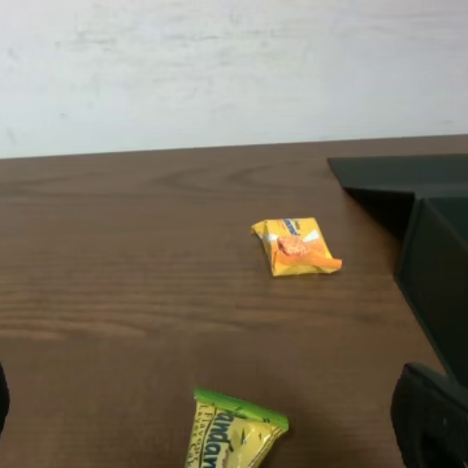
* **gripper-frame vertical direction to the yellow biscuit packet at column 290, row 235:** down
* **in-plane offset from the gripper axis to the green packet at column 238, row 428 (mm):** 22 right, 110 down
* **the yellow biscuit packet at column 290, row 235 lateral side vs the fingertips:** right
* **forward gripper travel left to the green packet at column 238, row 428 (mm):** 78
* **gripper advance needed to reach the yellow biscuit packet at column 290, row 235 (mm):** 259
